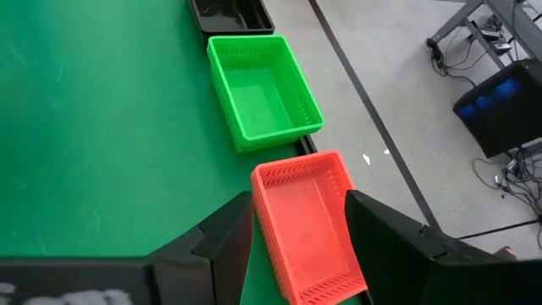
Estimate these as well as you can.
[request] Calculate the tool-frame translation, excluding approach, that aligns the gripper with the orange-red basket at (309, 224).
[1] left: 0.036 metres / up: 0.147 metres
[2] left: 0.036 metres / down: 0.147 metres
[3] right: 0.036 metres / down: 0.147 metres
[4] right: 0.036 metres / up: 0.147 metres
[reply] 3
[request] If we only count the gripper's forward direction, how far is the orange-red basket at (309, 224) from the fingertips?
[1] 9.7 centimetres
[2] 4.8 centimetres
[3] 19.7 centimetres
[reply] 3
